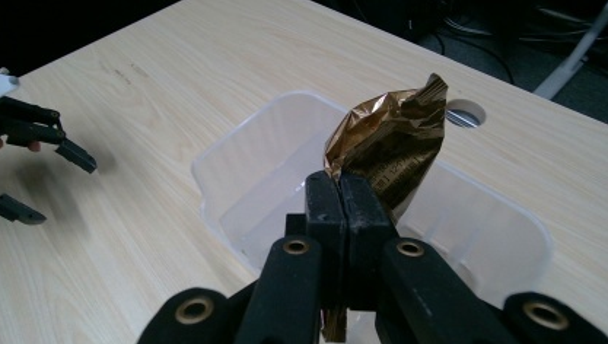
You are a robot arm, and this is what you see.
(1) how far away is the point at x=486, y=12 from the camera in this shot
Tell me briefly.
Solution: Roughly 1.462 meters from the viewpoint.
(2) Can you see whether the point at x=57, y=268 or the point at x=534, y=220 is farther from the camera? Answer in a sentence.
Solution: The point at x=57, y=268 is further.
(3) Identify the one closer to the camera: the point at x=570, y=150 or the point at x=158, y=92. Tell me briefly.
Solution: The point at x=570, y=150, by the look of it.
